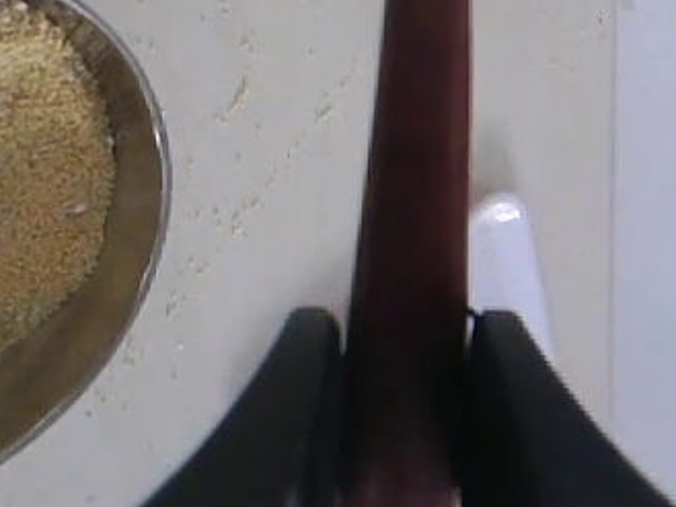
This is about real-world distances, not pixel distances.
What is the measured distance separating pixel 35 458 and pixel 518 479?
31.7 cm

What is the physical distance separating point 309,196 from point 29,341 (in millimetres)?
152

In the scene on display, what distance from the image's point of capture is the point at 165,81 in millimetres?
352

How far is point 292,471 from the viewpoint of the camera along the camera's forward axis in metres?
0.085

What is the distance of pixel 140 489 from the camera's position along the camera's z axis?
414 millimetres

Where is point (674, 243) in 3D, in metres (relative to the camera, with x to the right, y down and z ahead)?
(0.200, -0.006, 0.596)

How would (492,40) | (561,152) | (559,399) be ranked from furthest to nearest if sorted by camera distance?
(561,152) > (492,40) > (559,399)

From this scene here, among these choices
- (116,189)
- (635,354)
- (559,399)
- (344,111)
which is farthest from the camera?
(635,354)

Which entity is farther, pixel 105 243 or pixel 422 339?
pixel 105 243

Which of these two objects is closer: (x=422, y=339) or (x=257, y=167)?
(x=422, y=339)

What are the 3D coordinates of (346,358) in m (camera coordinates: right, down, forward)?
(0.001, 0.011, 0.113)

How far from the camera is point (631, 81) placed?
1.847ft

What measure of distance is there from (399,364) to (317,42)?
0.300 metres

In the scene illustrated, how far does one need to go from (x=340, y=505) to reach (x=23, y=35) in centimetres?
18.6

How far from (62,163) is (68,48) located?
0.034 m

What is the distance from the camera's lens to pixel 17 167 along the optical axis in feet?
0.931

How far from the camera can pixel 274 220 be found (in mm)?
414

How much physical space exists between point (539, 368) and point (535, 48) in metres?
0.424

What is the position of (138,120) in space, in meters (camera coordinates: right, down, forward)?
(-0.055, -0.037, 0.281)

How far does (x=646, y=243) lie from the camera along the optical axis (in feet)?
2.010

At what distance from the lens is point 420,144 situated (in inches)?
4.33

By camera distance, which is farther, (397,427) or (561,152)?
(561,152)

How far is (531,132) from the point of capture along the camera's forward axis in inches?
20.63
